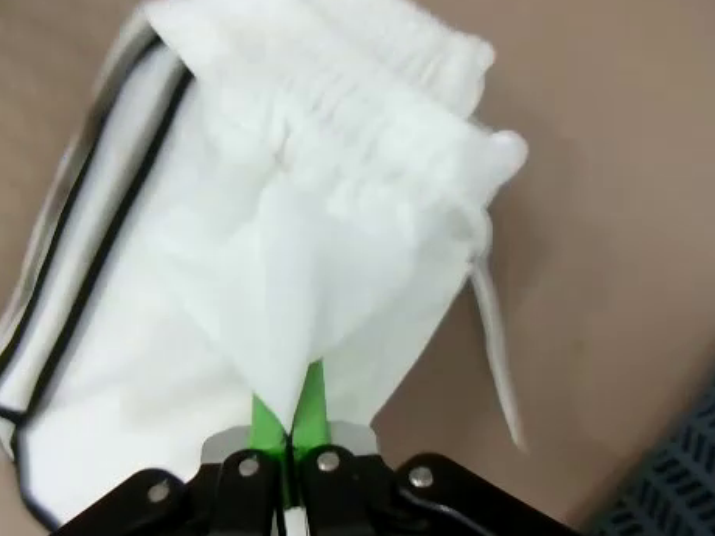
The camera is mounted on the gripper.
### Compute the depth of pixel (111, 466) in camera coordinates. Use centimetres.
21.5 centimetres

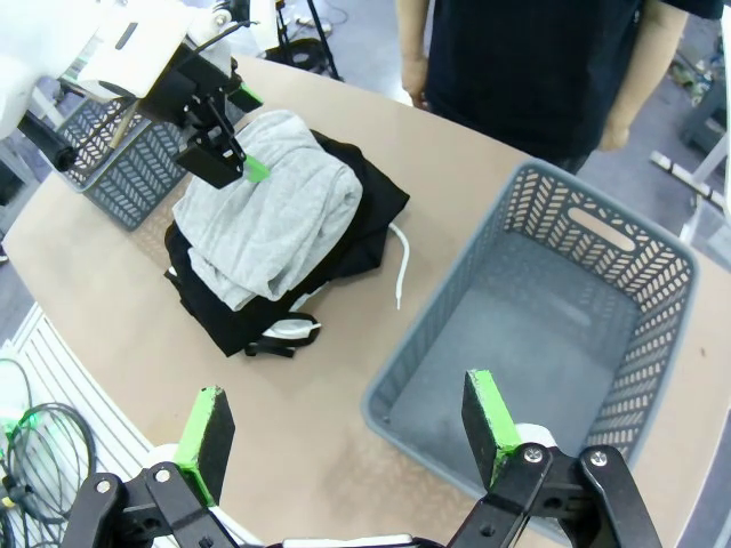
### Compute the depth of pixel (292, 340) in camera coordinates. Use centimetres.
44.3 centimetres

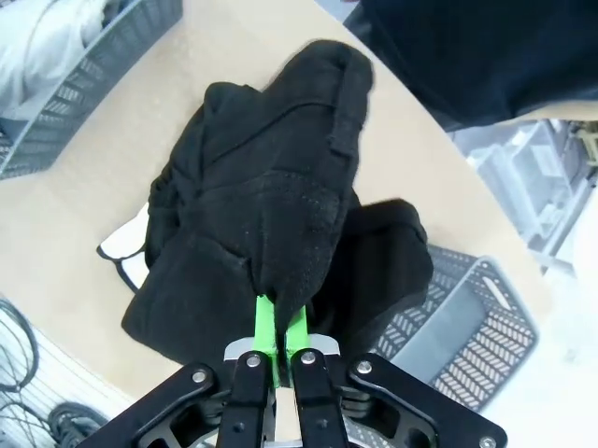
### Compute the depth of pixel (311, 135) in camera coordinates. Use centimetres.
13.5 centimetres

